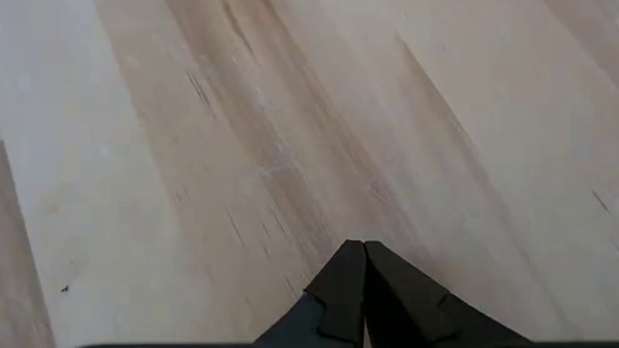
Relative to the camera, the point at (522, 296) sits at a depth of 9.7 centimeters.
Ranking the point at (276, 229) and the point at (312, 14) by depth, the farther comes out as the point at (312, 14).
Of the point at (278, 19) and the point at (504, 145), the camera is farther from the point at (278, 19).
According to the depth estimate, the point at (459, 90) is 11.7 centimeters from the camera.
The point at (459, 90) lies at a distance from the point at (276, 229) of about 6.6 centimeters.
